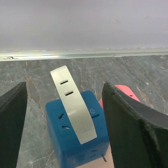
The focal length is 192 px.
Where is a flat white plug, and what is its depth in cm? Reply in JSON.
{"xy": [73, 102], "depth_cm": 15.1}
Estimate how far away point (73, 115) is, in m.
0.146
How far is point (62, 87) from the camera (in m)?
0.161
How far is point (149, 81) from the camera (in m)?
0.359
